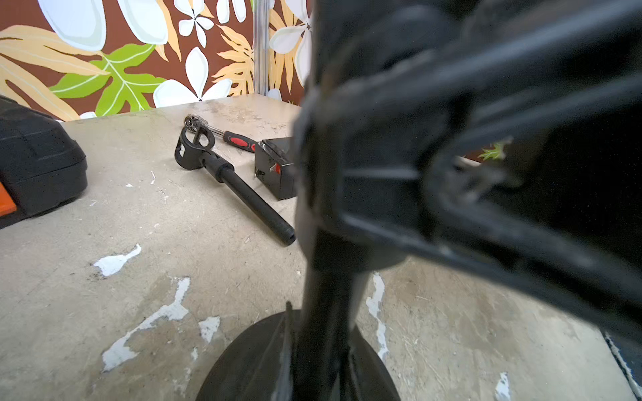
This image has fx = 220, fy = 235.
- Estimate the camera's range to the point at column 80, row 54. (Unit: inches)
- 14.8 inches
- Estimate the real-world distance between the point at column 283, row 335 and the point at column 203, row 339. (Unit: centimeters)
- 10.1 centimeters
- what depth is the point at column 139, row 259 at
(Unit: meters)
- 0.184 meters
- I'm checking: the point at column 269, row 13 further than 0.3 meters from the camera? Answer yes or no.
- yes
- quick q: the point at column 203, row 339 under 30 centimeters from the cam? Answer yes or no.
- yes
